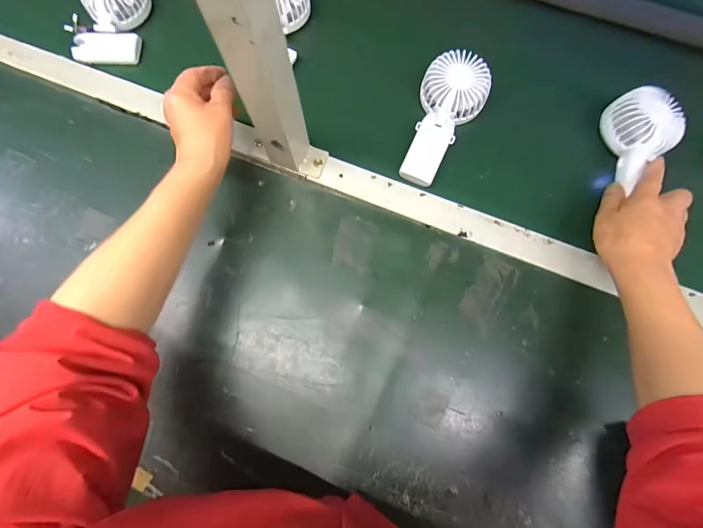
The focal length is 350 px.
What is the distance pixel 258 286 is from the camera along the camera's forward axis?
0.425 meters

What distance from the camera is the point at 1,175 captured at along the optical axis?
463 millimetres

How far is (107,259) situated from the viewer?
11.73 inches

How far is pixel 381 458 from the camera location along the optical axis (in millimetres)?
372

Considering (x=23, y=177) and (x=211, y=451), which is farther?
(x=23, y=177)

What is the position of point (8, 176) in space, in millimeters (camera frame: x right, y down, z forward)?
(-456, -116, 462)

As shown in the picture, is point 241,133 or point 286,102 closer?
point 286,102

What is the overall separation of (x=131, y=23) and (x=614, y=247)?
0.698m

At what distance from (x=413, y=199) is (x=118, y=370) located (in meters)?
0.349

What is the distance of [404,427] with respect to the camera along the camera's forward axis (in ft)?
1.244

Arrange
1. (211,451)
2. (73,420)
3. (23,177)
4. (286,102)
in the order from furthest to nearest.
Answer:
(23,177)
(211,451)
(286,102)
(73,420)

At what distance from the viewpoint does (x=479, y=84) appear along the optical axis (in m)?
0.450

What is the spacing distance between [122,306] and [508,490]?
0.417 meters

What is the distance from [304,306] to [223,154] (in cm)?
19.0

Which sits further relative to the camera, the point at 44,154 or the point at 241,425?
the point at 44,154

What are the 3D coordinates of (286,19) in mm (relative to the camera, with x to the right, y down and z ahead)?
(-91, -343, 487)

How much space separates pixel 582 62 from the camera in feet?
1.824

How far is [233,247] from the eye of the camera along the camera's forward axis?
43.7 cm

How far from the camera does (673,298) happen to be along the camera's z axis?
30.3cm

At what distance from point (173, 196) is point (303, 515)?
29.8cm

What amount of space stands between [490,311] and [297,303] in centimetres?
22.7

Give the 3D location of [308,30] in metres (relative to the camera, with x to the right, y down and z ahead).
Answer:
(-0.065, -0.351, 0.523)

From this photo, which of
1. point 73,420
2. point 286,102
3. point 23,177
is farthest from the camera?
point 23,177
